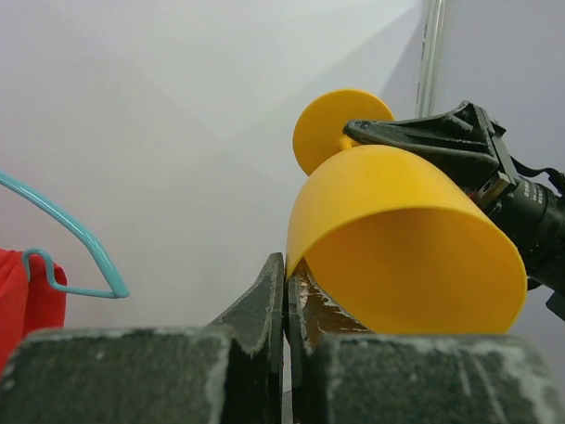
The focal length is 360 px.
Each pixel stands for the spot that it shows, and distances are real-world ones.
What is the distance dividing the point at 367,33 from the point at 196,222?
53.2 cm

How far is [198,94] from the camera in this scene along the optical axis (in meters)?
0.570

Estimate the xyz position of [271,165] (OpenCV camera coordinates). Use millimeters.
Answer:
(-20, -85, 665)

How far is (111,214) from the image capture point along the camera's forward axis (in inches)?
20.77

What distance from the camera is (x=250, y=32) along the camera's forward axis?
604 mm

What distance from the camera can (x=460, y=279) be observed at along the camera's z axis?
15.1 centimetres

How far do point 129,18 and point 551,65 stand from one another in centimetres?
74.9

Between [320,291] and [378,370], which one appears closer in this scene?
[378,370]

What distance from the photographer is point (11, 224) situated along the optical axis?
46.7cm

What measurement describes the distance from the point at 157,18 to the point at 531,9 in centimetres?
71.4

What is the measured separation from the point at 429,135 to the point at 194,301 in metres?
0.507

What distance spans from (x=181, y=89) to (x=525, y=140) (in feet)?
2.204

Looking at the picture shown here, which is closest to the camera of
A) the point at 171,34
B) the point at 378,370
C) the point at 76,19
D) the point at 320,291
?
the point at 378,370

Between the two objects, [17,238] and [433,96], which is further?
[433,96]

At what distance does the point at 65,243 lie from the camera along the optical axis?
1.645ft

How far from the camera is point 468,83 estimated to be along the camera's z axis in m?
0.812

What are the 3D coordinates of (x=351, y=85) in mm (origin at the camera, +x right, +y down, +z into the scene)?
(144, -264, 752)

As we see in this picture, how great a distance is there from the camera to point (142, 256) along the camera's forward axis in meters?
0.559

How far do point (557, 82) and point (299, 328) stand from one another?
83.4 centimetres

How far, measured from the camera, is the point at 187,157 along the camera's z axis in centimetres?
57.6

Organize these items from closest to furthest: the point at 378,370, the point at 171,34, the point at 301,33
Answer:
the point at 378,370 < the point at 171,34 < the point at 301,33

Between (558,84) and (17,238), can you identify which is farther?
(558,84)

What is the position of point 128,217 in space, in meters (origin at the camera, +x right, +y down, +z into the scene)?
(-0.228, 0.008, 0.541)
